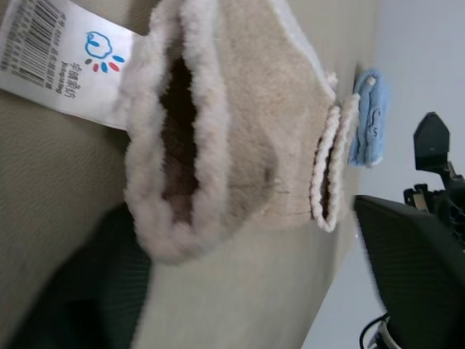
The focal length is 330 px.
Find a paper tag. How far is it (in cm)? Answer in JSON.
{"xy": [59, 54], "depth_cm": 7.4}
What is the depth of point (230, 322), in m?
0.171
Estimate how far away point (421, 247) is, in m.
0.071
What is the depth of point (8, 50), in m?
0.064
